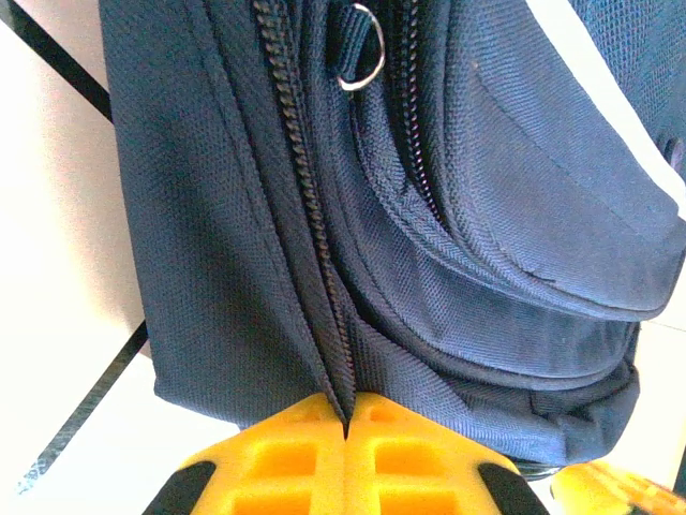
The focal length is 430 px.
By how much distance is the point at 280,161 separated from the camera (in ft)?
0.25

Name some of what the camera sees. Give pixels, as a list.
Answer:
- metal ring (363, 59)

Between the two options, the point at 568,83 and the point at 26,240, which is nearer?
the point at 26,240

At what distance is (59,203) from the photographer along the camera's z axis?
8.0cm

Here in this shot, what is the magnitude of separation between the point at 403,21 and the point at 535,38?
4.3cm

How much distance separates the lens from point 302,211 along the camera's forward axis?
80mm

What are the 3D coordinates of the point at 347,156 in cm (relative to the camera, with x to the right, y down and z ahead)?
(0.1, -2.2, 9.1)

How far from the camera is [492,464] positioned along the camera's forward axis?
0.209ft

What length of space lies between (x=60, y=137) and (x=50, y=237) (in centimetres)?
1.9

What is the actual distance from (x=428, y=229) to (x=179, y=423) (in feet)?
0.27

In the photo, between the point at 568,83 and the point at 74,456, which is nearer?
the point at 74,456

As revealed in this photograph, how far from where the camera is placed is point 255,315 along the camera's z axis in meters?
0.09

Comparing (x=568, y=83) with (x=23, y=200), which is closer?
(x=23, y=200)

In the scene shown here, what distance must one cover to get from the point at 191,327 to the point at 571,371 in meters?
0.15

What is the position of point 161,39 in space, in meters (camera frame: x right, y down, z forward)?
(-0.030, -0.036, 0.069)

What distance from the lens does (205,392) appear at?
95 millimetres

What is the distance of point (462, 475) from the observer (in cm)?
6.1

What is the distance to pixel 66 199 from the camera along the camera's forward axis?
0.266ft
